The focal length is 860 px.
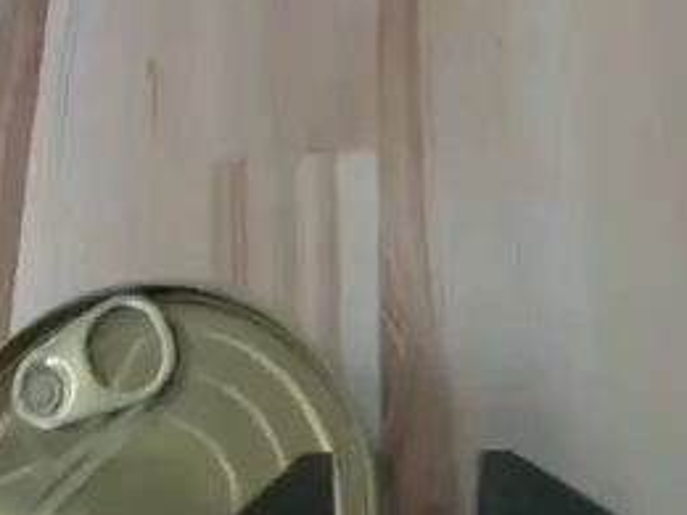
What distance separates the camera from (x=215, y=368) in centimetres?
18.6

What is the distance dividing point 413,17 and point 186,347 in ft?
0.314

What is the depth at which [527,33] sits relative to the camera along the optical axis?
0.672 ft

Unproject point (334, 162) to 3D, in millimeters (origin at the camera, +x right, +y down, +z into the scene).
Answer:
(-2, -21, 201)

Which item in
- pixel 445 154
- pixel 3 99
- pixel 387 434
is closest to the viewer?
pixel 387 434

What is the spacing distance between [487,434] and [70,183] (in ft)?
0.385

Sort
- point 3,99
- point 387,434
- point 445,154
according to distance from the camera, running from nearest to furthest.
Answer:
point 387,434 < point 445,154 < point 3,99

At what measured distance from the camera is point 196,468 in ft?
0.584

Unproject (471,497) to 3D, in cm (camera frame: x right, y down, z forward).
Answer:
(2.6, 4.8, 16.8)

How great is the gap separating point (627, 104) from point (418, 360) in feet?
0.243

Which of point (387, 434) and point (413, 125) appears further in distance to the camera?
point (413, 125)

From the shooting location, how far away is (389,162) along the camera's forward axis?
0.199 meters

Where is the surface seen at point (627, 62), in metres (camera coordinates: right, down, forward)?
(0.064, -0.043, 0.198)

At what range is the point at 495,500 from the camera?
0.311 ft

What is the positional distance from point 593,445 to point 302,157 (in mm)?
92

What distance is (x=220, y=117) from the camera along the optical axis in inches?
8.31

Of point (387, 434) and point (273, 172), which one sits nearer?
point (387, 434)

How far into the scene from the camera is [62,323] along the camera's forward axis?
0.196m

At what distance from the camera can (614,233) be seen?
0.602 feet

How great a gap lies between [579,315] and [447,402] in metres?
0.033

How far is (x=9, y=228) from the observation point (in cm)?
21.0

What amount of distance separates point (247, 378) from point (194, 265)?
3.1 centimetres
